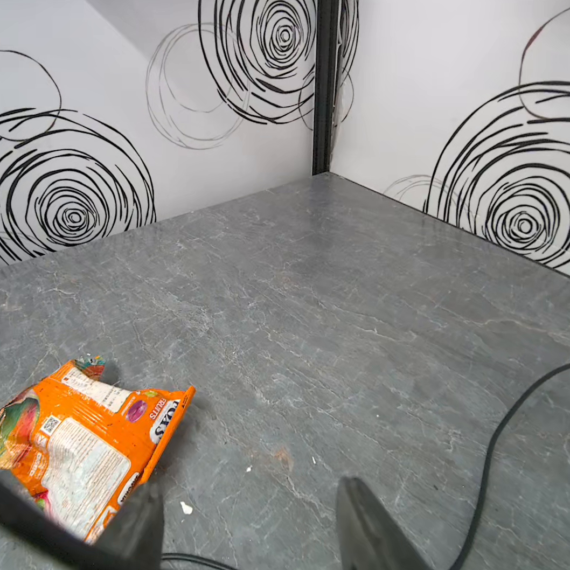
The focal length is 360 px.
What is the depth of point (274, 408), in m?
0.33
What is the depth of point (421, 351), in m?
0.38
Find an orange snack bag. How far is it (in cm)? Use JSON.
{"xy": [78, 436], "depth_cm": 26.9}
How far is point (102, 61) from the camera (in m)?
0.57
